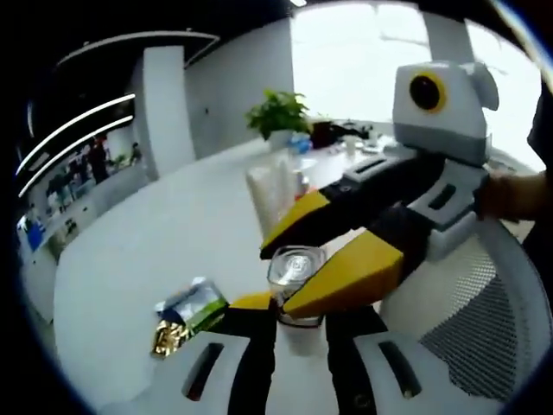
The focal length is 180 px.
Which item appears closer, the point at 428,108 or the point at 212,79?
the point at 428,108

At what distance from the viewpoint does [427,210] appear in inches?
2.60

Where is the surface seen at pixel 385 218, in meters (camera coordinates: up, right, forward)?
(-0.003, 0.040, 0.074)

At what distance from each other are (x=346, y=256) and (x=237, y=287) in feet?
0.775

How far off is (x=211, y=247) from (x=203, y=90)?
3210 mm

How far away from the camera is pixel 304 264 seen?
87mm

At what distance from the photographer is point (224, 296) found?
0.784 ft

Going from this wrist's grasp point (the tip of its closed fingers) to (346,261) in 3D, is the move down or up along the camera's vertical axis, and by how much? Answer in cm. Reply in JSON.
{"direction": "up", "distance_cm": 3.2}

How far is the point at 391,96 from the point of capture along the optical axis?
1.545 meters

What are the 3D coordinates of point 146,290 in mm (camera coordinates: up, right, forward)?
(-145, -276, 233)

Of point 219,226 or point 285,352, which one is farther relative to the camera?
point 219,226

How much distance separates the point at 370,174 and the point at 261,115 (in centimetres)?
93.6

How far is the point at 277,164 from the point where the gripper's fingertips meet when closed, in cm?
10.1

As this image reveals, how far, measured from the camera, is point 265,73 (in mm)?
1908

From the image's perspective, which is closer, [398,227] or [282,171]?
[398,227]

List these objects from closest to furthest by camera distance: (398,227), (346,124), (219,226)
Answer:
1. (398,227)
2. (219,226)
3. (346,124)

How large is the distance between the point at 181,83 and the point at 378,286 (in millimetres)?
3107

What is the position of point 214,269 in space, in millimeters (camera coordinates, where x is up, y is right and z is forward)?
(-99, -140, 288)

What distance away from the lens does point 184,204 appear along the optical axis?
1.713 ft

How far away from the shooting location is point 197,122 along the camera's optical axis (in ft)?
8.735

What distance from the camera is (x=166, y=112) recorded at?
1819 mm

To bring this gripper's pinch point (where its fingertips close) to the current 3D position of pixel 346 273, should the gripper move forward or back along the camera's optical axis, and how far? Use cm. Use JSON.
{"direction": "back", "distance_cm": 6.1}

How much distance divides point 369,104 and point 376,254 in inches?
87.27

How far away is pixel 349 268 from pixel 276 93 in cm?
105.7

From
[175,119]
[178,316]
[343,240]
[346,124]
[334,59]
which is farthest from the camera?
[175,119]

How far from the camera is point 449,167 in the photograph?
0.078 m

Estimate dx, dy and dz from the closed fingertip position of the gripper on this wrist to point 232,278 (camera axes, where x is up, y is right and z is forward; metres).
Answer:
(-0.056, -0.097, 0.145)
